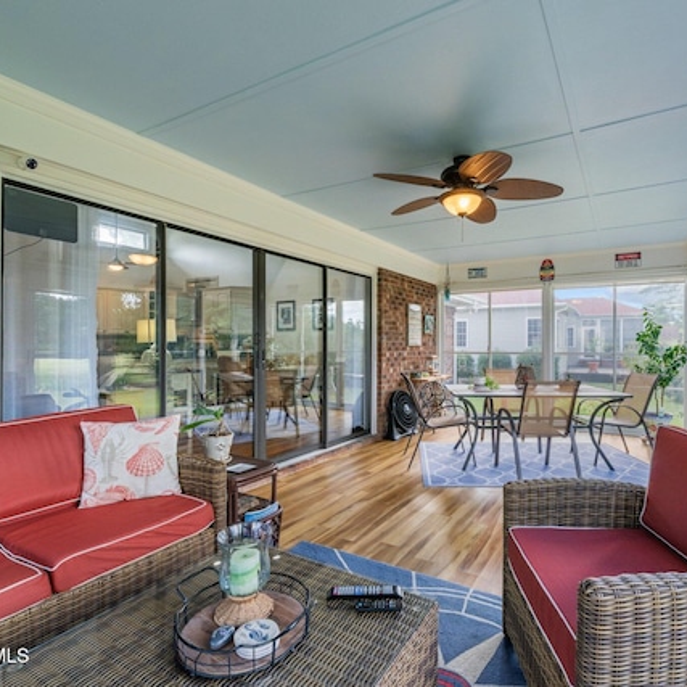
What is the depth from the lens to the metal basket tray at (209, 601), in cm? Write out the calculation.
Edge pixels: (174, 621), (310, 621)
Real span parallel to the image plane ≈ 36.2 cm
Span in pixels = 310 - 174 = 136 px
Focal length ≈ 420 px
Depth = focal length × real span / span in pixels = 420 × 36.2 / 136 = 111.8 cm
